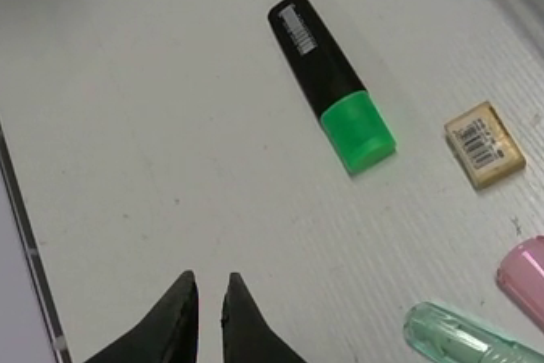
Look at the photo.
Moving straight along its axis, the tool tip reaches the level of the green-ended marker at (354, 126) after 144 mm.
The approach-axis offset between the TCP and the pink-ended marker at (539, 279) is 62 mm.
The side of the gripper that the pink-ended marker at (539, 279) is on is the right.
For the fingers to line up with the green-ended marker at (354, 126), the hand should shift 61 mm to the right.
